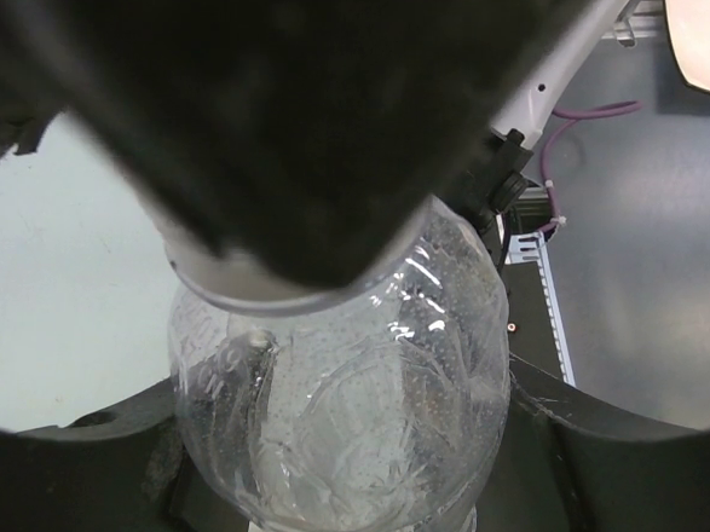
Along the viewing direction, how far away is pixel (x=381, y=400)? Answer: 7.6 cm.
How far does pixel (x=377, y=443) lie from the point of view of this shot? Answer: 7.7 cm.
Find the depth of pixel (x=58, y=150). Answer: 56.1 cm.
Distance from camera: which is greater, pixel (x=584, y=380) or pixel (x=425, y=336)? Answer: Pixel (x=584, y=380).
